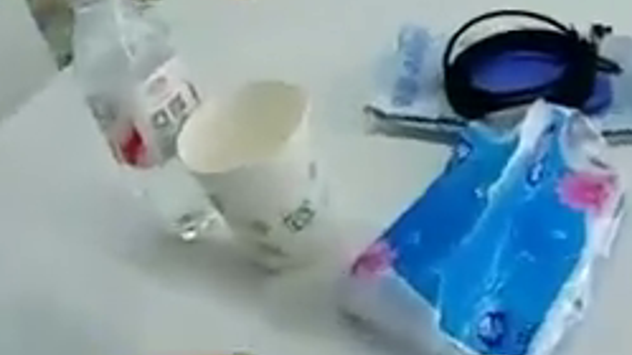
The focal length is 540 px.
Q: Which word wrongly describes where the white paper cup at (257, 193) is relative to the blue tissue pack at (488, 270), left or right?
A: Right
Q: In a top-to-bottom list of what's in the photo, would the blue tissue pack at (488, 270) be placed ahead of the white paper cup at (257, 193)?
A: No
Q: Which side of the white paper cup at (257, 193), right or left as the camera sees it, would you poke so that it slides farther from the blue tissue pack at (488, 270)?
A: Right
